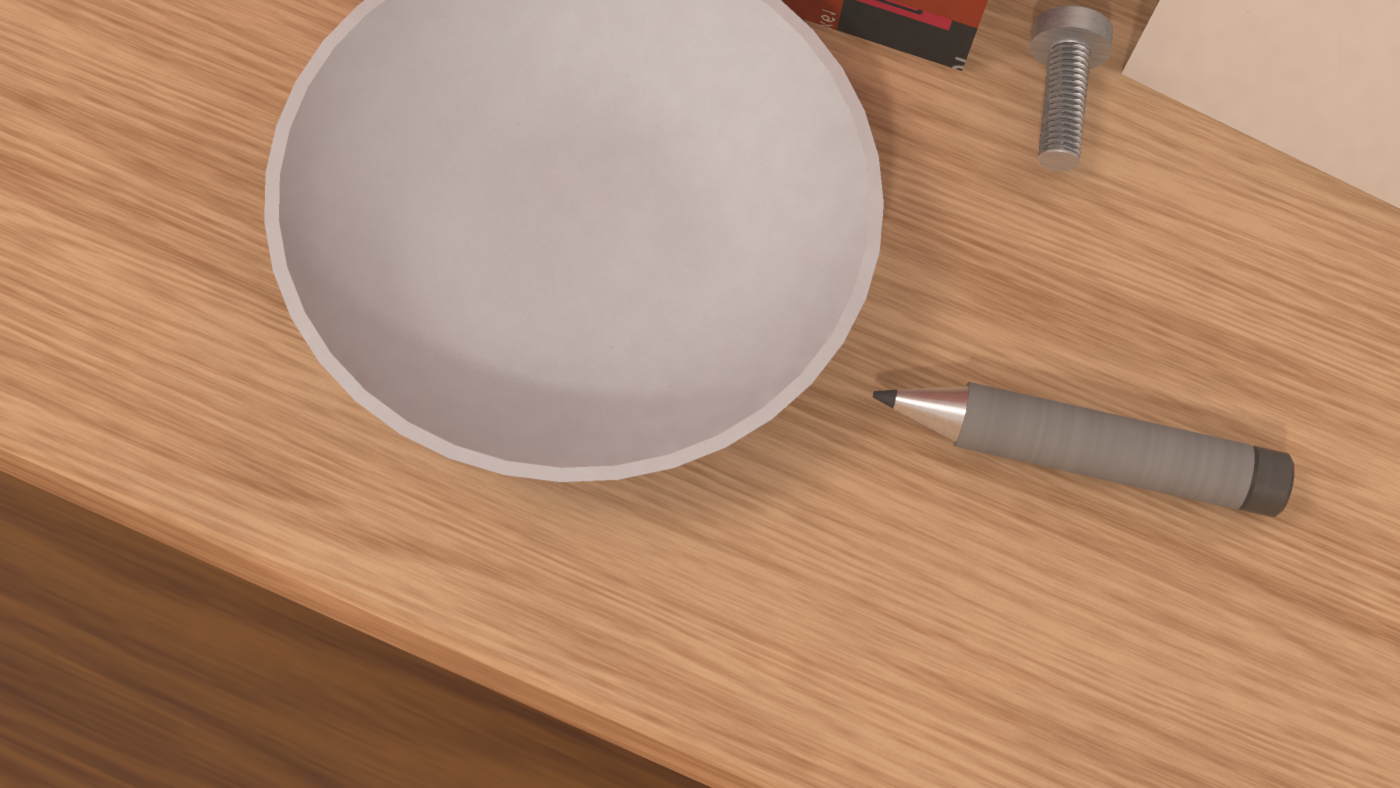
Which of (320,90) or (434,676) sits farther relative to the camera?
(434,676)

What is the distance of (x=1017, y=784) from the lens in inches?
15.04

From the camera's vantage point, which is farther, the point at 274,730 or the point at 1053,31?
the point at 274,730

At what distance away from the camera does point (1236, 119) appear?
1.433 ft

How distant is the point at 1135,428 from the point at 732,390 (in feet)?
0.29

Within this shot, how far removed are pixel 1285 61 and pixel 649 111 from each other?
14.4 cm

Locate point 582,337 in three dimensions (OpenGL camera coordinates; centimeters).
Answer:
(-2.6, 1.3, -40.8)

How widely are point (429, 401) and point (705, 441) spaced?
6.1cm

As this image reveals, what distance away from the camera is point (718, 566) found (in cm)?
39.5

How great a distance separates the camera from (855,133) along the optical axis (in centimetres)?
39.9

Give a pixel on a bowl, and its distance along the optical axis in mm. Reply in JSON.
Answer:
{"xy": [573, 224], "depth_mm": 418}

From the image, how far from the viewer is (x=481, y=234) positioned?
41.5 cm

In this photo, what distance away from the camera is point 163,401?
1.316 ft

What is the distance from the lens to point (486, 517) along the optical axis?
0.40 m

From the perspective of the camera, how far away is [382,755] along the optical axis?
40.60 inches

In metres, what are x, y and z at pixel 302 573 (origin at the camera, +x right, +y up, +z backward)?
(-0.085, -0.038, -0.390)

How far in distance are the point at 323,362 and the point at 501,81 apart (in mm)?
90

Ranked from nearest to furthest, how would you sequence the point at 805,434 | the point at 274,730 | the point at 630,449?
the point at 630,449 < the point at 805,434 < the point at 274,730
